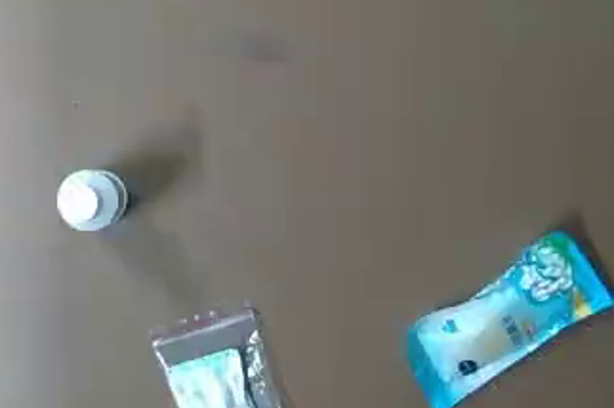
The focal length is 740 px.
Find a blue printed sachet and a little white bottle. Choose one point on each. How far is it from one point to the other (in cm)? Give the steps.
Blue printed sachet: pixel (506, 321), depth ≈ 60.5 cm
Little white bottle: pixel (90, 203), depth ≈ 52.2 cm
Offset across the image ≈ 34.0 cm
Depth offset = 60.5 - 52.2 = 8.3 cm
Total distance = sqrt(offset across the image^2 + depth offset^2) = sqrt(34.0^2 + 8.3^2) = 35.0 cm
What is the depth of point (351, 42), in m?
0.60
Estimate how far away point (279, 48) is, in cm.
60.0
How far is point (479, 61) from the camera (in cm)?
59.6
